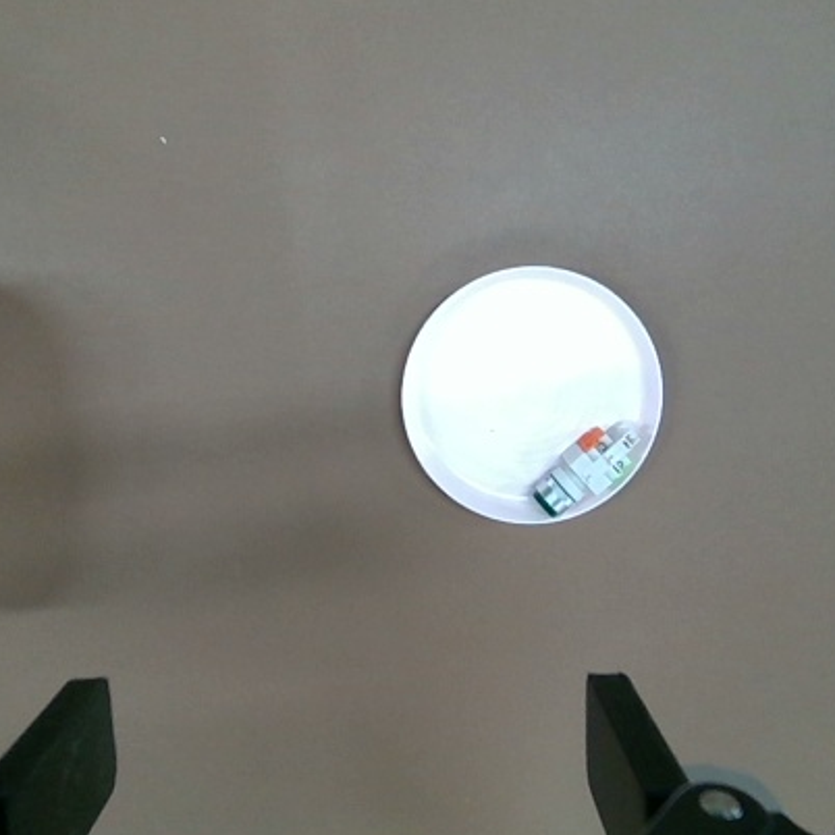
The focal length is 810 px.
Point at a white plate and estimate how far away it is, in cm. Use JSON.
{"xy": [530, 358], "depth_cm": 57.9}
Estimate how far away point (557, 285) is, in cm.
56.8
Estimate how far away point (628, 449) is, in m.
0.559
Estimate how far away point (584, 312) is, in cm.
57.2
